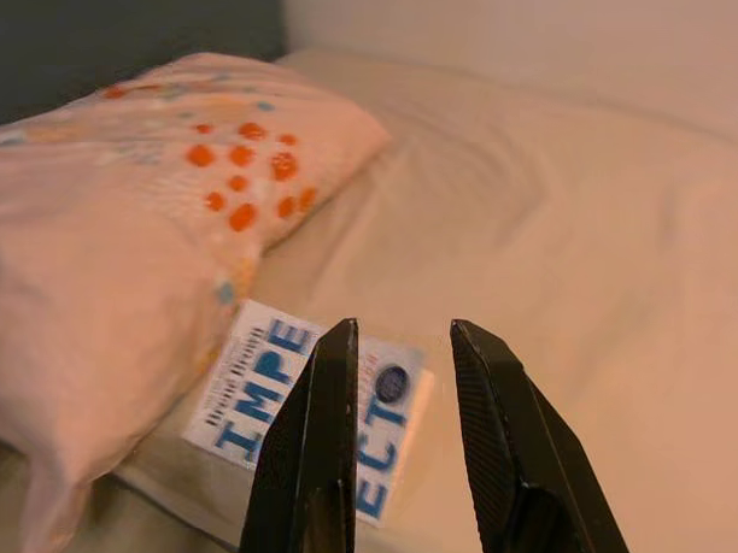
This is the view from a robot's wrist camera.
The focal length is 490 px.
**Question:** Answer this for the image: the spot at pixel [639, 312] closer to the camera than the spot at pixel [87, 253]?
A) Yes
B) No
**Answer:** B

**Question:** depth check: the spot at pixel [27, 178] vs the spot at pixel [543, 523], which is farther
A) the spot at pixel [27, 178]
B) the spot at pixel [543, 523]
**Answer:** A

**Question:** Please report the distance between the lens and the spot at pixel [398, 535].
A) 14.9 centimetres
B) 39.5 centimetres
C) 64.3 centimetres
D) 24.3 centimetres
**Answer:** B

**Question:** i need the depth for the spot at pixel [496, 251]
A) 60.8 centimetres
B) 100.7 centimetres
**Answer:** A

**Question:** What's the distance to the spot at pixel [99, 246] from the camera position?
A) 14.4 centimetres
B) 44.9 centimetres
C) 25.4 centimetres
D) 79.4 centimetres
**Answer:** B

